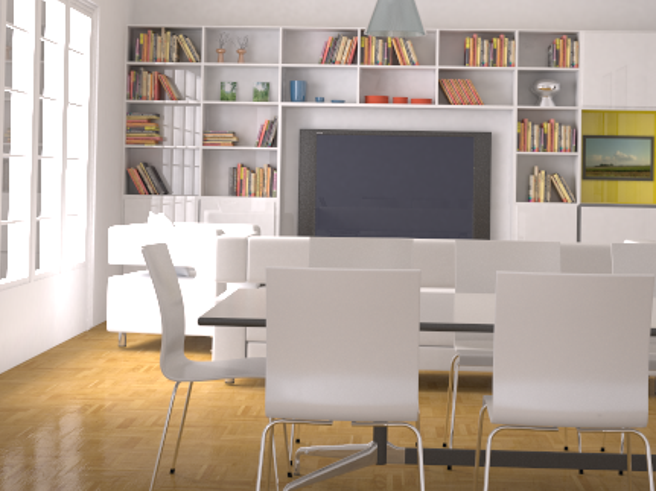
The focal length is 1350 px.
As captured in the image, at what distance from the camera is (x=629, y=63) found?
11.3 m

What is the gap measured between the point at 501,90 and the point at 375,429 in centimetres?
694

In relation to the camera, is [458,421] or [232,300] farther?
[458,421]

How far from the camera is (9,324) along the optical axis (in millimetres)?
8233

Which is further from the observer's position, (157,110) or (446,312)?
(157,110)

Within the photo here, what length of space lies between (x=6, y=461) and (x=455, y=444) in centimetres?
198

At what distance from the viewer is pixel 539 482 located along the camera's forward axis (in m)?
5.47

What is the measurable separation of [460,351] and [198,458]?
1.20 metres

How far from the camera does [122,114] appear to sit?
11.5 m

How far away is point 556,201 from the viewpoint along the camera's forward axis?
11672 millimetres

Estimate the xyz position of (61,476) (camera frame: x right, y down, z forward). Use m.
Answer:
(-1.05, 0.91, 5.41)

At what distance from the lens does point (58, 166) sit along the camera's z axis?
9.39 meters

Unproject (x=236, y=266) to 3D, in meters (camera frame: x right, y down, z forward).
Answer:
(-0.52, 0.12, 7.69)

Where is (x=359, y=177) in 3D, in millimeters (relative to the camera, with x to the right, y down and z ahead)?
(276, -595, 11662)

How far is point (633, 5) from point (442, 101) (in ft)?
6.14

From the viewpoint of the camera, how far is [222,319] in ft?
15.0

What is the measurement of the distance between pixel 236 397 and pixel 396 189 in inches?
181

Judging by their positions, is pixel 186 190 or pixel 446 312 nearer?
pixel 446 312

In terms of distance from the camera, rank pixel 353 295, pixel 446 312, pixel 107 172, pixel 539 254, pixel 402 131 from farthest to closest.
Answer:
1. pixel 402 131
2. pixel 107 172
3. pixel 539 254
4. pixel 446 312
5. pixel 353 295

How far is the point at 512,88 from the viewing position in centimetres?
1164

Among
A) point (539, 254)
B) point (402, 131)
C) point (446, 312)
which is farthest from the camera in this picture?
point (402, 131)

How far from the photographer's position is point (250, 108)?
11755 mm

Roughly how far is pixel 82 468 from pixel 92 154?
16.6ft
